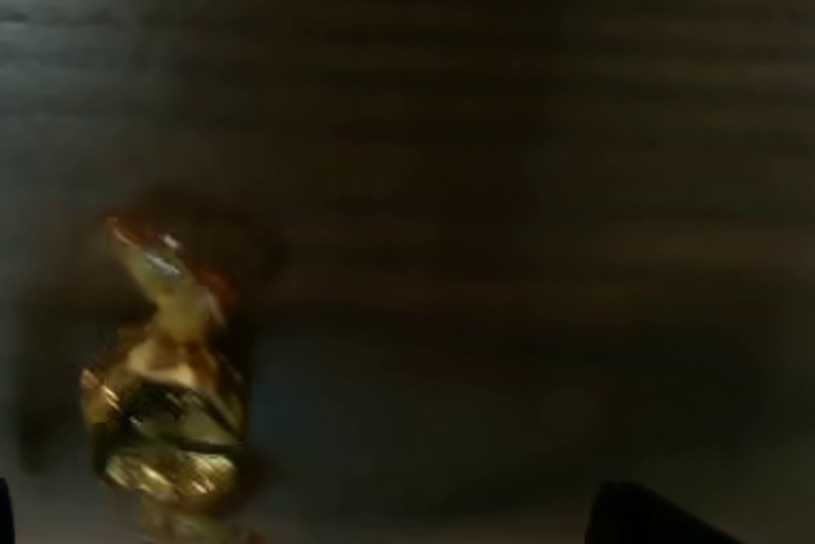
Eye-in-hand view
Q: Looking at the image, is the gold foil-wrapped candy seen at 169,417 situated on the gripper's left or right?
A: Left, that's it.
